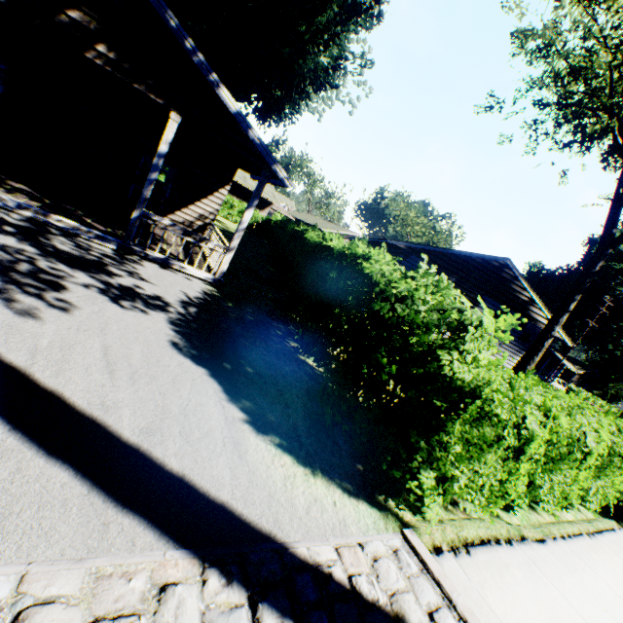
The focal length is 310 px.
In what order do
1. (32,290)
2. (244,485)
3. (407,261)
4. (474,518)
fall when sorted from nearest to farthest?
(244,485), (32,290), (474,518), (407,261)

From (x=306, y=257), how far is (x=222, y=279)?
350 centimetres

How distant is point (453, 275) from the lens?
1770 centimetres

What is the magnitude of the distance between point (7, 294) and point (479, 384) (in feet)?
20.9

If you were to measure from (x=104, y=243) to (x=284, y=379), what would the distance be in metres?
5.61

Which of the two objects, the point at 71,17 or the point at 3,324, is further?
the point at 71,17

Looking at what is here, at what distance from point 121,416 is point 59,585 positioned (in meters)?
1.59

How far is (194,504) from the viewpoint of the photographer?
2.84 metres

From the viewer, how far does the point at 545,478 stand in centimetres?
534

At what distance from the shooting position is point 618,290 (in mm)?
50562

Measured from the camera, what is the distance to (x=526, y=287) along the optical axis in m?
17.4

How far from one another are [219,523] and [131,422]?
140 cm

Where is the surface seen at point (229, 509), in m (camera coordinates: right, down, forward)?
(-0.78, 1.89, 2.97)

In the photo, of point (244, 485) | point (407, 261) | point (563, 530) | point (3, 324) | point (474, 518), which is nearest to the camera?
point (244, 485)

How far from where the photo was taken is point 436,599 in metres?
3.19

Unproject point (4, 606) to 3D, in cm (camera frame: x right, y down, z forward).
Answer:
(-172, 165, 174)

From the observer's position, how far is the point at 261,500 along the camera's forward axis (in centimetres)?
324

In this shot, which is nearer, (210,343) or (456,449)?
(456,449)

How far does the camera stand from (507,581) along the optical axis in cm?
385

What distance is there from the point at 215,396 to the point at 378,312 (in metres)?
2.77

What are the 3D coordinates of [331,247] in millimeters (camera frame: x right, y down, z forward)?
(578, -1845, 9016)

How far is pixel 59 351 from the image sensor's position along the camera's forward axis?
373cm

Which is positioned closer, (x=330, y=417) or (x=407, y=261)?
(x=330, y=417)
